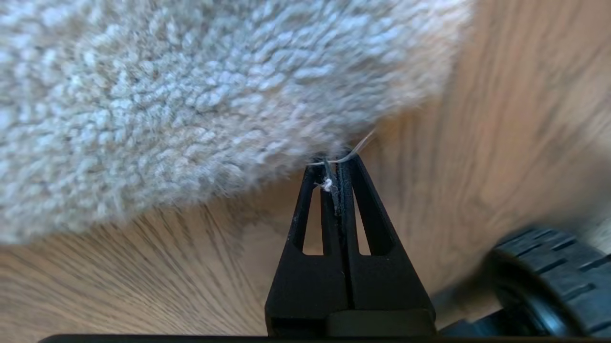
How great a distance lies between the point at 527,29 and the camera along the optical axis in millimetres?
132

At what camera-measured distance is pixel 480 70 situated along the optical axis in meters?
0.14

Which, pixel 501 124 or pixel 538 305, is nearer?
pixel 501 124

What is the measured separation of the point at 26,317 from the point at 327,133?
188 millimetres

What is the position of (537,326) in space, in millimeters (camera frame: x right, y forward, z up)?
(188, 249, -120)

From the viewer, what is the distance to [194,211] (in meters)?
0.14

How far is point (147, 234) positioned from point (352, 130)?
10.8 centimetres

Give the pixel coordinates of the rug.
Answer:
[166,95]

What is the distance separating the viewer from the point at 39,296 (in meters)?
0.16

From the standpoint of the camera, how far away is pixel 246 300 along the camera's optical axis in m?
0.23

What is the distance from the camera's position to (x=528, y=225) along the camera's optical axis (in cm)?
27.8

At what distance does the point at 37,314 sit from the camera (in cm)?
16.6

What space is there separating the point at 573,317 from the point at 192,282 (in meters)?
0.27

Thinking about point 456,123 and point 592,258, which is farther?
point 592,258

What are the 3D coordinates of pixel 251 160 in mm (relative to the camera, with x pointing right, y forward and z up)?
(-21, 121, 7)

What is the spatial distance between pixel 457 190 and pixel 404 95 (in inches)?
4.16

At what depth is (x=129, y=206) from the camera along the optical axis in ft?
0.41
